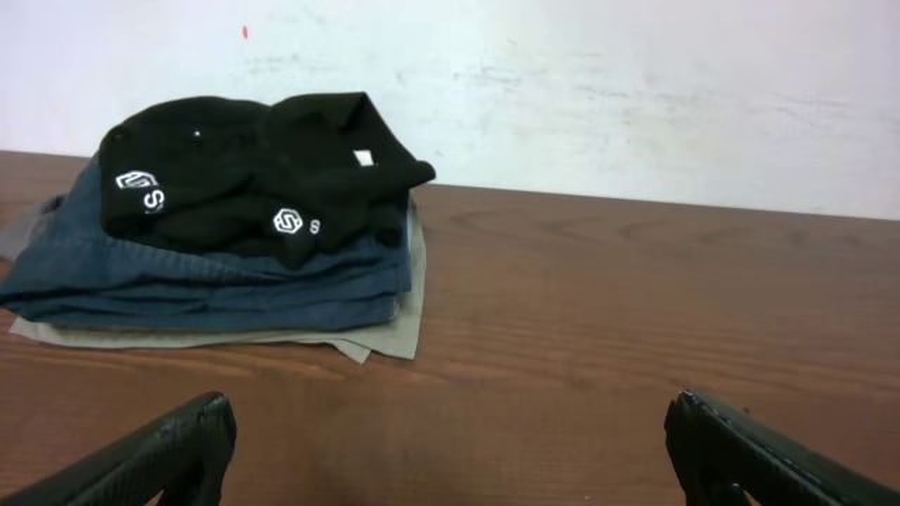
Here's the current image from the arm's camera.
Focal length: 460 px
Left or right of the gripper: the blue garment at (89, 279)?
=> left
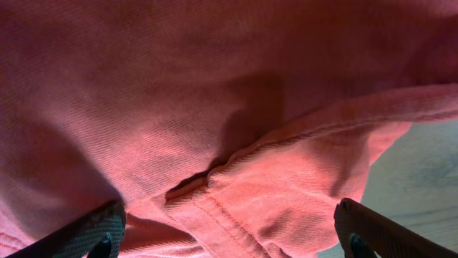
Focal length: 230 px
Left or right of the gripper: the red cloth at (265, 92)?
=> right
